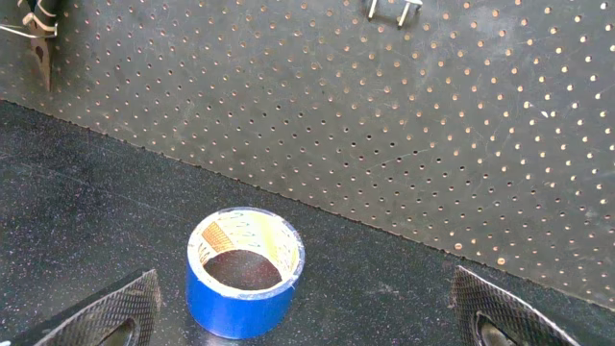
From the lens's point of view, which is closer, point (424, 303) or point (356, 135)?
point (424, 303)

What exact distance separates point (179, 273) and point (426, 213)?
0.264m

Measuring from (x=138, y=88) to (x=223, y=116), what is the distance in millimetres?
106

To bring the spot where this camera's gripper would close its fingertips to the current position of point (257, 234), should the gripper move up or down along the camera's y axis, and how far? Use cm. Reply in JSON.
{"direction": "down", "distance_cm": 2.2}

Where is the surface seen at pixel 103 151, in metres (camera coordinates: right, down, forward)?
(-0.240, -0.029, 0.371)

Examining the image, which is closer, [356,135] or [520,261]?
[356,135]

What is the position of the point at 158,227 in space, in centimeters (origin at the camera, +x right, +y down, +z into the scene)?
(-14.0, 4.9, 29.8)

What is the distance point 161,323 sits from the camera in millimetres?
227

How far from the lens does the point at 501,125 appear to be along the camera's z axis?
0.306 metres

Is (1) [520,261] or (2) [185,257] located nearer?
(2) [185,257]

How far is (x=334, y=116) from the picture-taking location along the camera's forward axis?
1.093 ft

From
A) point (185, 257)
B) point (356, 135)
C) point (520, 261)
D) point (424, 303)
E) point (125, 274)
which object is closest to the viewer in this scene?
point (125, 274)

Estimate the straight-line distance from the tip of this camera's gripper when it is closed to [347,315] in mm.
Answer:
195

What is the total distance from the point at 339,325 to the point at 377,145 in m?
0.181

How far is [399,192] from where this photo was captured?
353 mm

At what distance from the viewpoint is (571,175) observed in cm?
31.4

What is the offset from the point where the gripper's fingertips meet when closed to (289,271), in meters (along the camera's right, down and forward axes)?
(-0.013, 0.046, 0.154)

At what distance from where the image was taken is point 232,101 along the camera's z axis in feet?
1.146

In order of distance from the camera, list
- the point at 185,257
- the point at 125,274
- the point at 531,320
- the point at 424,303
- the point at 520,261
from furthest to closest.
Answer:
the point at 520,261, the point at 424,303, the point at 185,257, the point at 125,274, the point at 531,320

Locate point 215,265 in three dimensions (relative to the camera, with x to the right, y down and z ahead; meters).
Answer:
(-0.080, 0.080, 0.280)

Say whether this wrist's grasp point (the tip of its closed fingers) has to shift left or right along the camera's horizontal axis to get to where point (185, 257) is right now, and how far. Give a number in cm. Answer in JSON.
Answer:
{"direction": "left", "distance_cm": 10.6}

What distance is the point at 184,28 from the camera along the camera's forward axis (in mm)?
327

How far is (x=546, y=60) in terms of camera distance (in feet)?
0.906

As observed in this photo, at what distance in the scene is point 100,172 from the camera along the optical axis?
13.38 inches

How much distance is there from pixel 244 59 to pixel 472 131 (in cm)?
24.3

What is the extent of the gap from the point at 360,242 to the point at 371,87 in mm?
166

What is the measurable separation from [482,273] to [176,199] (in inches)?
13.90
